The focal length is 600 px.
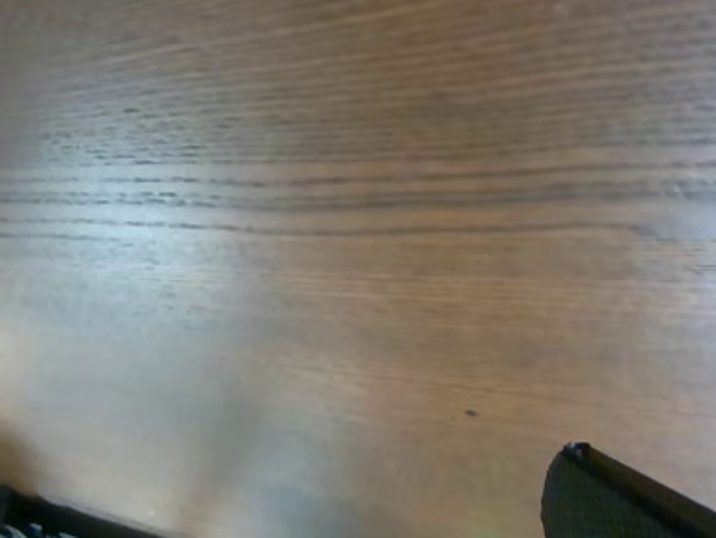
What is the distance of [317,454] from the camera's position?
300 mm

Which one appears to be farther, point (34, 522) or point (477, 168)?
point (34, 522)

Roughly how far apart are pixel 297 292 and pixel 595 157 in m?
0.11

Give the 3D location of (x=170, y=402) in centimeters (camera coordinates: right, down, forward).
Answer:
(-10.2, 7.2, 31.3)

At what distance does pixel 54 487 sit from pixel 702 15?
532 mm

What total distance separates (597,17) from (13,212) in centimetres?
23.0

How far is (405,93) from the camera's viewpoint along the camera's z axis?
15.9 centimetres

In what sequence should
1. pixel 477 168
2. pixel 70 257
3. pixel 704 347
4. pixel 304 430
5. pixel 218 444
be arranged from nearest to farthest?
1. pixel 477 168
2. pixel 704 347
3. pixel 70 257
4. pixel 304 430
5. pixel 218 444

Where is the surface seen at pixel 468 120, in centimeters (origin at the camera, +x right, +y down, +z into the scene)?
(2.8, -3.9, 16.0)

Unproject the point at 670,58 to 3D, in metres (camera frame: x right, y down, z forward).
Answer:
(0.067, -0.046, 0.139)

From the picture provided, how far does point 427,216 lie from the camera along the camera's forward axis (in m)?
0.18

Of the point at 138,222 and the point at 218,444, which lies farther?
the point at 218,444

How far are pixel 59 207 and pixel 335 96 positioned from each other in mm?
136

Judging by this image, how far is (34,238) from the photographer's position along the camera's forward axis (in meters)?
0.25

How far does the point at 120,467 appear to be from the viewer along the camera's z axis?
0.40 meters

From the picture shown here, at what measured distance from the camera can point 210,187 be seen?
20.1 cm

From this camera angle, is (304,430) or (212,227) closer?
(212,227)

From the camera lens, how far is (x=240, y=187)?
197 mm

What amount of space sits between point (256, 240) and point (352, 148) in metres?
0.06

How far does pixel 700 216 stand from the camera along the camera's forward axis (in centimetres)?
16.2

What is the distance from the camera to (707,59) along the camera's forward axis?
5.42 inches

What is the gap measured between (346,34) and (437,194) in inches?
2.07

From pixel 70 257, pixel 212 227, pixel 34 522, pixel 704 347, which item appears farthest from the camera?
pixel 34 522
